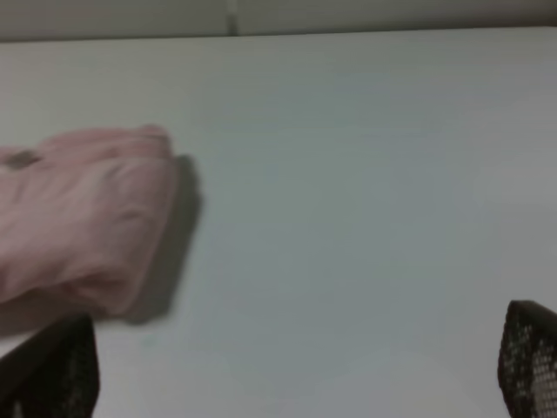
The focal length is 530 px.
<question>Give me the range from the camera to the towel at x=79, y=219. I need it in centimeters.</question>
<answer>Roughly 39.7 cm.</answer>
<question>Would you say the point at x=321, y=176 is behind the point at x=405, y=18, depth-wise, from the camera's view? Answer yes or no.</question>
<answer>No.</answer>
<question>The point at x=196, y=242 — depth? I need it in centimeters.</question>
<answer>Roughly 45.7 cm.</answer>
